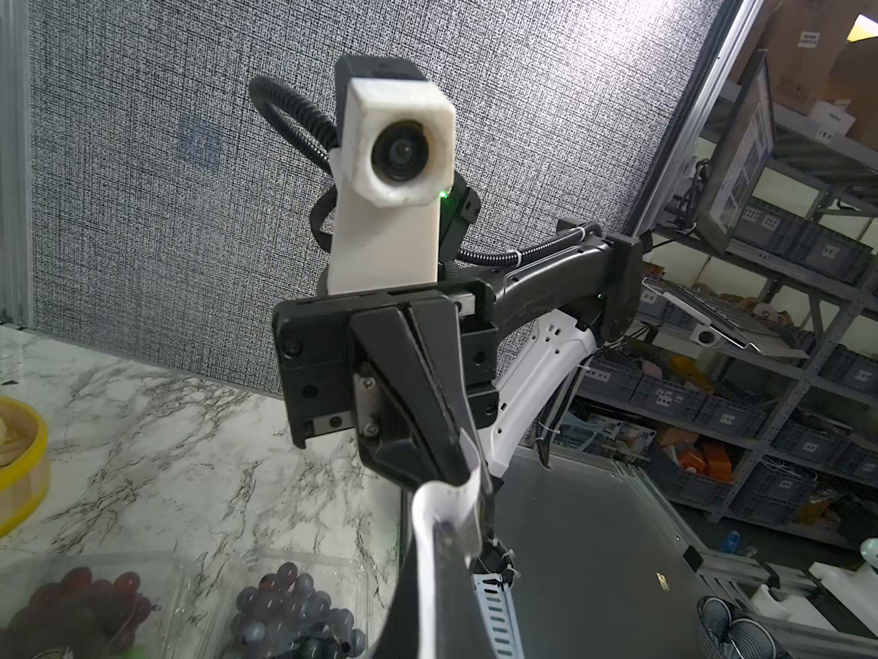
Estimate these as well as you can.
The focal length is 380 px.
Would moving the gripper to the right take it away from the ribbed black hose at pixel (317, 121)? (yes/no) yes
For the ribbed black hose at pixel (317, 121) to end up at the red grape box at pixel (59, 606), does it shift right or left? left
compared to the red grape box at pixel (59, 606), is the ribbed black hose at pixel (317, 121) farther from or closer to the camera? closer
